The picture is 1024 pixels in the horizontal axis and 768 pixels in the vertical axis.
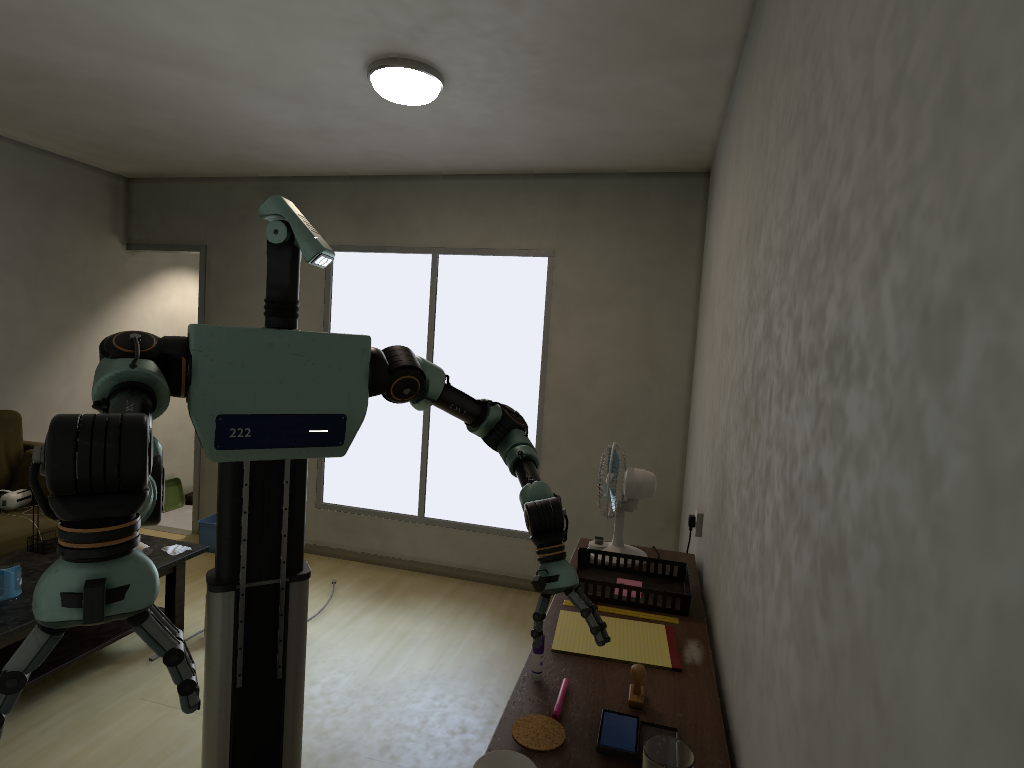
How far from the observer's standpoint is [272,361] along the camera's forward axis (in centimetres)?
105.8

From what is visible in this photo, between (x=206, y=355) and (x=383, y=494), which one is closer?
(x=206, y=355)

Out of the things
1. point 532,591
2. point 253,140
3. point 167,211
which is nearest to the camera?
point 253,140

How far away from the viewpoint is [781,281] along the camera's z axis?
98.3 centimetres

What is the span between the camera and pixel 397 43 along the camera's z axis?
2047 millimetres

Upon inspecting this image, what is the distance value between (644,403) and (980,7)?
3051 mm

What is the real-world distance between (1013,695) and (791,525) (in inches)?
19.68

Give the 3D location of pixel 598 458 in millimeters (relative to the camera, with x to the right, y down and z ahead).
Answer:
(517, 445, 3464)

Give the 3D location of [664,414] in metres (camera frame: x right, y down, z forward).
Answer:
(0.883, 0.177, 3.356)

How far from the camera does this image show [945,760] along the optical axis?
1.167ft

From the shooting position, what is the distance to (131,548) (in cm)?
50.8

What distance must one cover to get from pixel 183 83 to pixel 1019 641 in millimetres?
3120

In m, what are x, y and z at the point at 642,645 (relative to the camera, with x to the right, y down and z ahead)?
(0.317, 0.635, 1.407)

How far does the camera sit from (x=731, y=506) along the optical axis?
1360 millimetres

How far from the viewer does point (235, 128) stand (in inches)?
119.14

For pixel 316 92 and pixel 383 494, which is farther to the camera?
pixel 383 494

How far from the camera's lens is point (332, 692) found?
2.456m

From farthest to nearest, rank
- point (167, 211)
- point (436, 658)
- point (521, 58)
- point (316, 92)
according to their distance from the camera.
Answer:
point (167, 211) → point (436, 658) → point (316, 92) → point (521, 58)

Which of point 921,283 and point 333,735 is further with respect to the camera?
point 333,735

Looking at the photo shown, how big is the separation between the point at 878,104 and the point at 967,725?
538mm

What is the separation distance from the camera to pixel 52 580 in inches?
19.03

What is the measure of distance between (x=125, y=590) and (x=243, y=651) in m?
0.893

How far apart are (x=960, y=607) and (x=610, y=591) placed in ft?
4.472
